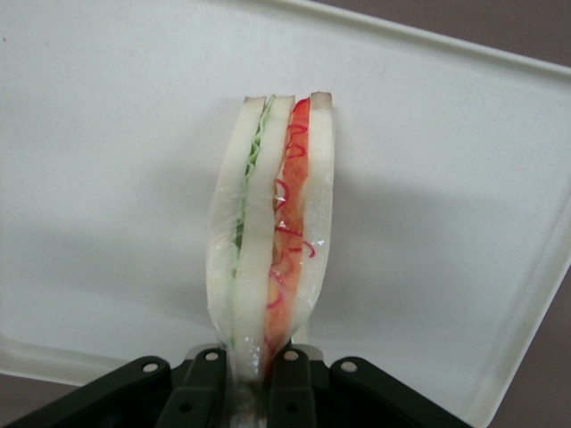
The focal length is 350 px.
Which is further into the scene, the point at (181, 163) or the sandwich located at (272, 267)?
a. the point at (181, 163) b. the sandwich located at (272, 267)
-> a
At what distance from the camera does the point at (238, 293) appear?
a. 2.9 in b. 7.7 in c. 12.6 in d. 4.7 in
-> d
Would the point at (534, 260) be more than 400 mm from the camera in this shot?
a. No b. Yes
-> a
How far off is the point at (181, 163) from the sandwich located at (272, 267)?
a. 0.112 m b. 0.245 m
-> a
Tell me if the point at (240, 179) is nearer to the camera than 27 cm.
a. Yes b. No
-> a
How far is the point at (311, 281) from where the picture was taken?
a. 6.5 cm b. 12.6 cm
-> b
